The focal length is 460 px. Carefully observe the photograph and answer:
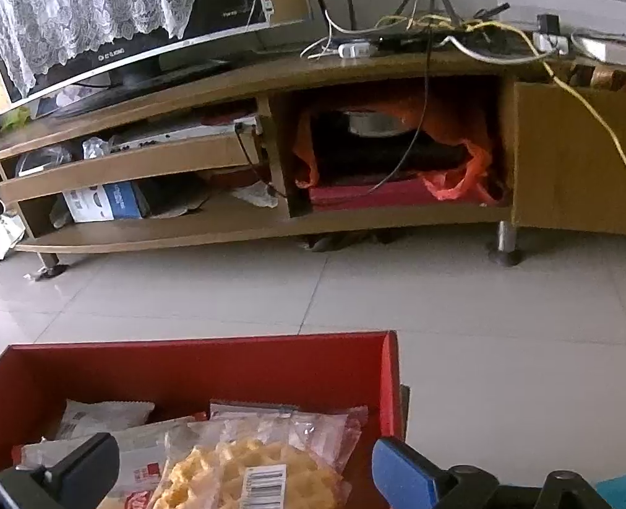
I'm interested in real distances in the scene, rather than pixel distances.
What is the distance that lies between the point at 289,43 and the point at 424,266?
2.010 feet

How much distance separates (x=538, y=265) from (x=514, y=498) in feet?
2.731

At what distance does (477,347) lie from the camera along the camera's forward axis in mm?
670

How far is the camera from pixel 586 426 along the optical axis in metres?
0.514

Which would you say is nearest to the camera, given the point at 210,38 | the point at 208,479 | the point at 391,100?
the point at 208,479

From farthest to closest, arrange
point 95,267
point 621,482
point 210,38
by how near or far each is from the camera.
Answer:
point 95,267
point 210,38
point 621,482

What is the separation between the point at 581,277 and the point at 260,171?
68.9 centimetres

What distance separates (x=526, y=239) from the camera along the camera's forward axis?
89.1cm

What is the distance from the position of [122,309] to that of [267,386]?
0.731 metres

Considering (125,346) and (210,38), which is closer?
(125,346)

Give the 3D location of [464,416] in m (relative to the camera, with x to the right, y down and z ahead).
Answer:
(0.208, 0.206, 0.569)

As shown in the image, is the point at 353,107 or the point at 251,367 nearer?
the point at 251,367

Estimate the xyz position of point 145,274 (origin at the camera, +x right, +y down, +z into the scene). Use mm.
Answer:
(-378, 40, 1003)

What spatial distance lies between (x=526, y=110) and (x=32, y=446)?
27.74 inches

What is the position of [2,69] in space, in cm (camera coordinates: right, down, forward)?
(-79.0, -54.1, 96.2)

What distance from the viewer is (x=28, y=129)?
1060mm

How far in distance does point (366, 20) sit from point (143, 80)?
54.0 cm

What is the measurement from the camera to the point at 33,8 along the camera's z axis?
86.3 centimetres

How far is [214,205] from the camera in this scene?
3.145 feet

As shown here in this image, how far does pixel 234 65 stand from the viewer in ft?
2.992

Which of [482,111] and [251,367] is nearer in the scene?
[251,367]

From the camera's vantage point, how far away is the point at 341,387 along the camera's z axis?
0.271 metres

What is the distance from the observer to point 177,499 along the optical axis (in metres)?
0.168
